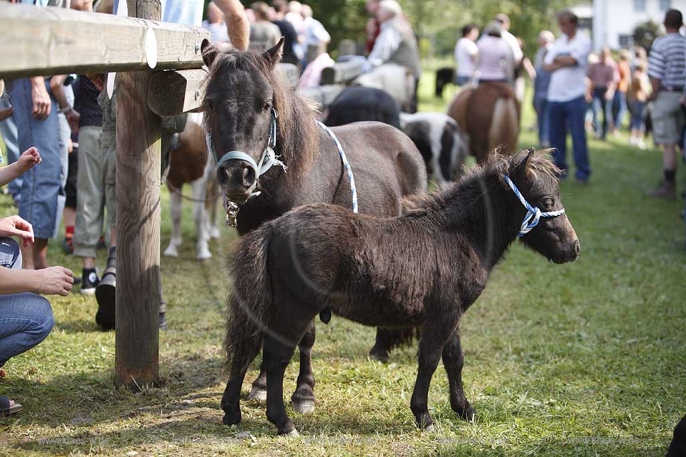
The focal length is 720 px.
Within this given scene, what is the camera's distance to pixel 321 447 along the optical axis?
3500 millimetres

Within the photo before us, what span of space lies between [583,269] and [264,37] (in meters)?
5.91

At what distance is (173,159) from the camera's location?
7.26 meters

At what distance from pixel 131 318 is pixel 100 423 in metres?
0.63

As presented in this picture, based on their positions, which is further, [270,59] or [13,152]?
[13,152]

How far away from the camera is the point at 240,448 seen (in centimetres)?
346

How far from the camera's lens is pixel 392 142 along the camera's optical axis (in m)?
5.07

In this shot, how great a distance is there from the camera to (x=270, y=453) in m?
3.41

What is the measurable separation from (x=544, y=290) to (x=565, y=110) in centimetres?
598

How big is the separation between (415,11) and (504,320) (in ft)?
106

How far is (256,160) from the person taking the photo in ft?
11.6

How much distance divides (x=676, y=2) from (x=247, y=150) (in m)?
50.8

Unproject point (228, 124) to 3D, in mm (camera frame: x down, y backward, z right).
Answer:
(-507, -3471, -554)

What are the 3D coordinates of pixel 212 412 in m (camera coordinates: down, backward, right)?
(1.03, -3.99, -0.73)

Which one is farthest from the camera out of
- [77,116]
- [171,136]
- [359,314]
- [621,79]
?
[621,79]

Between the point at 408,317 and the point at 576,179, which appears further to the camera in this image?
the point at 576,179

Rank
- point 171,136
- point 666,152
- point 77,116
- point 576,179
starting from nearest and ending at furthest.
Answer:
1. point 171,136
2. point 77,116
3. point 666,152
4. point 576,179

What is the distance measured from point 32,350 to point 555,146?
9494mm

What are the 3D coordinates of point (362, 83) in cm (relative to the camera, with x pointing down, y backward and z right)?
(-199, -986, 26)

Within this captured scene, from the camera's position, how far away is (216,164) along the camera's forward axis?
11.8 ft

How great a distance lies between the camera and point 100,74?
577 centimetres

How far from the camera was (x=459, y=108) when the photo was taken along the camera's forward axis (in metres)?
11.6

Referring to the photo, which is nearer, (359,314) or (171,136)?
(359,314)
